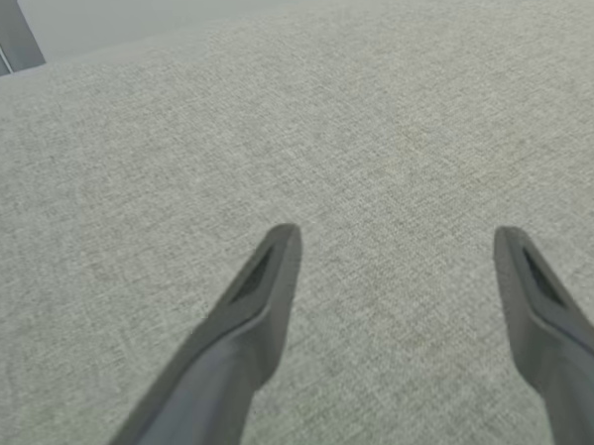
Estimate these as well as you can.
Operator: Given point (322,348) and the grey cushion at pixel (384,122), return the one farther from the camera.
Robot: The grey cushion at pixel (384,122).
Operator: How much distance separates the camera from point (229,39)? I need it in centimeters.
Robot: About 28.6 centimeters.
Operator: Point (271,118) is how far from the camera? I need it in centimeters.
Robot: About 20.5 centimeters.
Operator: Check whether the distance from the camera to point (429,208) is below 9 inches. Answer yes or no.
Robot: Yes.
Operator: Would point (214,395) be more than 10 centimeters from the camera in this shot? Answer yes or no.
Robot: No.
